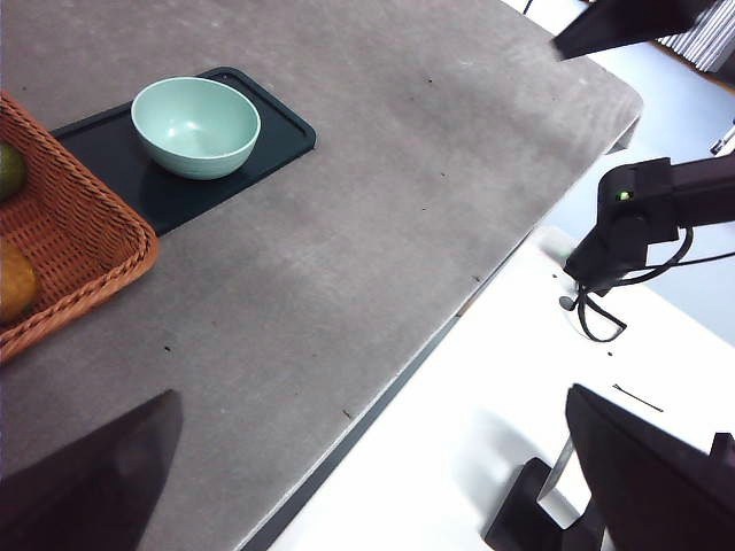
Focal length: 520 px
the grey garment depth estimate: Not in this picture
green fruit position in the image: (9, 171)
